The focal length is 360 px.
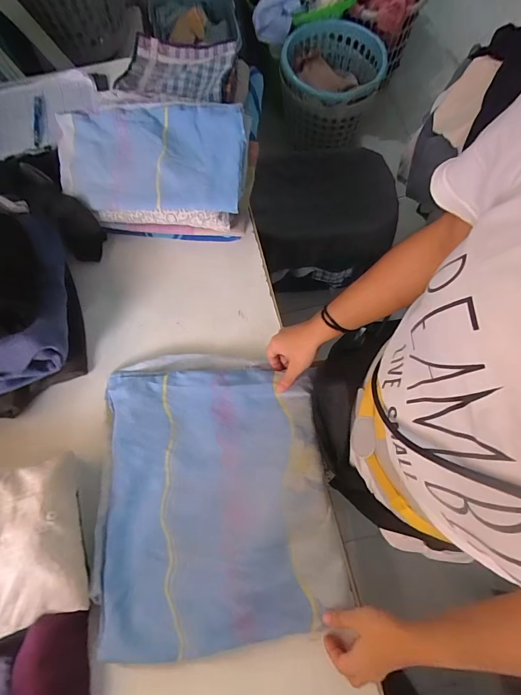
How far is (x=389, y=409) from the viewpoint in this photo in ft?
0.976

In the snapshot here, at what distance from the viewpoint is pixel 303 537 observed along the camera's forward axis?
0.478 m

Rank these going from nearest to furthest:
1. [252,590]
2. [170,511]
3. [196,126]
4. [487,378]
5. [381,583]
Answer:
1. [487,378]
2. [252,590]
3. [170,511]
4. [196,126]
5. [381,583]

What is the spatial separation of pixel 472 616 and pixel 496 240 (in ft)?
1.207

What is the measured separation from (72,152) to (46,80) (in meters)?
0.340

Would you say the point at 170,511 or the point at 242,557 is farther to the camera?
the point at 170,511

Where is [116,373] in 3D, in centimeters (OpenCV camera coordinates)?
(-23.1, 4.1, 57.7)

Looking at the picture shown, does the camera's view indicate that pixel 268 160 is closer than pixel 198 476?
No

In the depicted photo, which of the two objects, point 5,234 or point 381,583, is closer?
point 5,234

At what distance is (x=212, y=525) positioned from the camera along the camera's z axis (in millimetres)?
484

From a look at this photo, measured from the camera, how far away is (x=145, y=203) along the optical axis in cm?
58.7

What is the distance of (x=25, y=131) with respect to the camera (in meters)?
0.758

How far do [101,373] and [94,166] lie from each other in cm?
34.4

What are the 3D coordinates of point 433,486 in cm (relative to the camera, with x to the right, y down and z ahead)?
(12.1, 9.7, 25.1)

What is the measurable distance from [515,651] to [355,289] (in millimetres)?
378

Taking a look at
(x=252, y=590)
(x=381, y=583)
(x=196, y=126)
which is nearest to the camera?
(x=252, y=590)

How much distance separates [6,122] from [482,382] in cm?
99.6

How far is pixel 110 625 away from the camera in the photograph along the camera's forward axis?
17.76 inches

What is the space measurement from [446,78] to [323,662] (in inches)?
101.51

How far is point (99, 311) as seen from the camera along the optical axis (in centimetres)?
62.7

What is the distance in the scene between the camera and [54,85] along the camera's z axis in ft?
2.545

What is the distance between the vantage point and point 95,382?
0.585m

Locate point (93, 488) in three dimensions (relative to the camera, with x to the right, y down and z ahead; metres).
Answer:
(-0.235, 0.199, 0.504)
